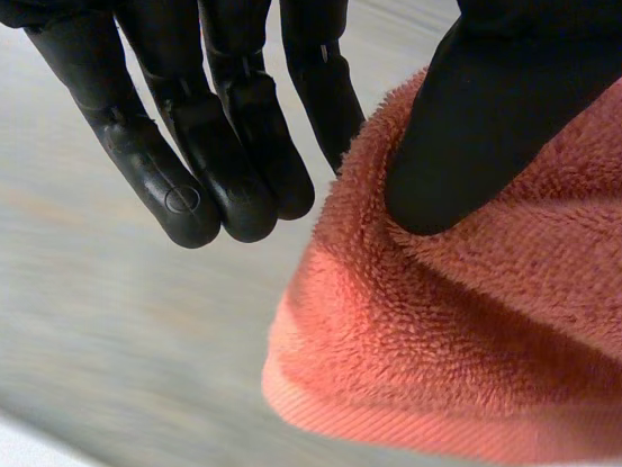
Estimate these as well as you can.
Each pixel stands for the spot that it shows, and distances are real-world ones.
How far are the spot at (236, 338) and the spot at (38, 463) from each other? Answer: 281 millimetres
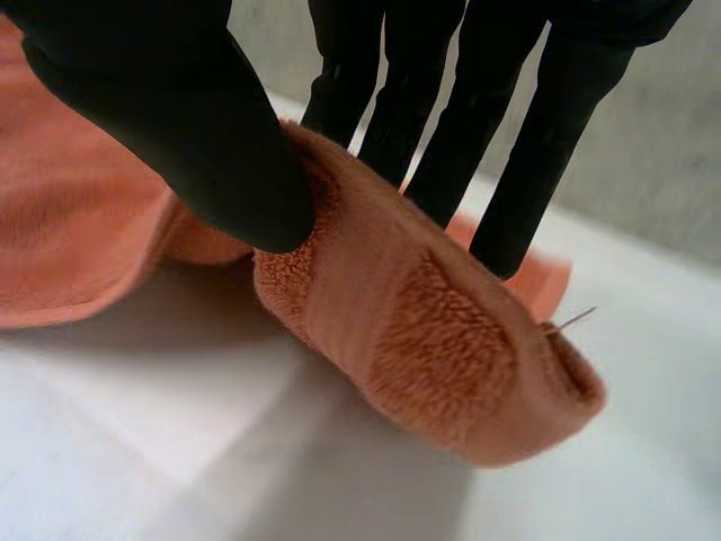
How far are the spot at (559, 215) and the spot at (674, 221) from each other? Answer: 130 millimetres
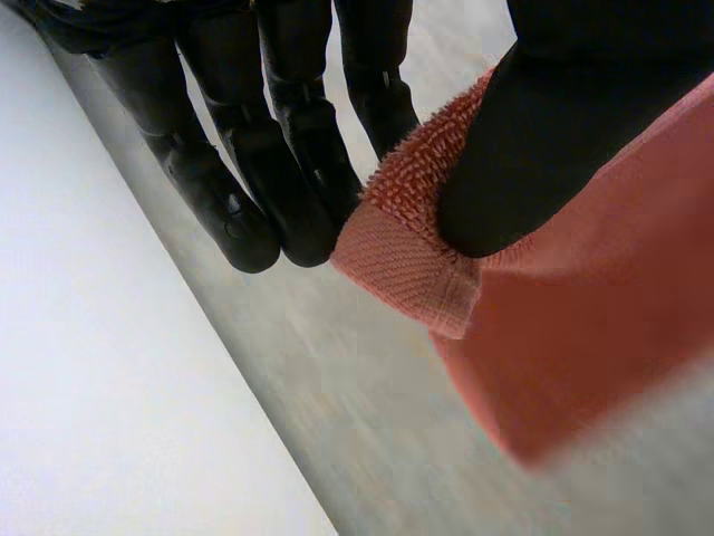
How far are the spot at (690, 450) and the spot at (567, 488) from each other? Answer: 137 millimetres
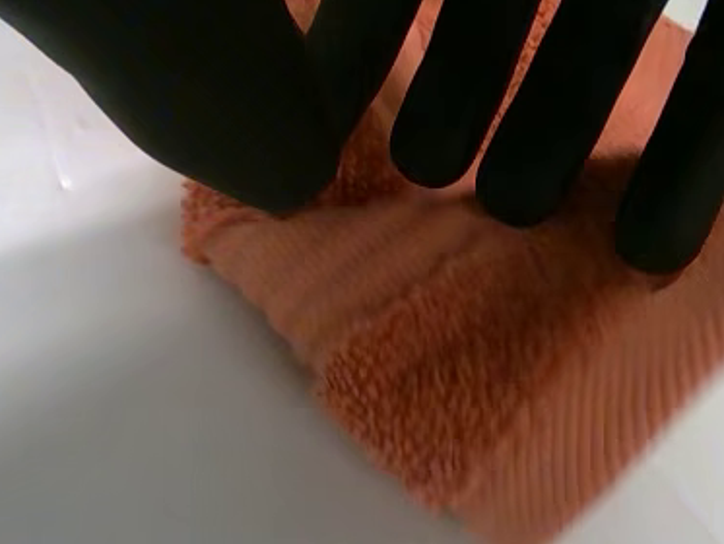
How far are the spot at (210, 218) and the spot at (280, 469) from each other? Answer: 48 millimetres
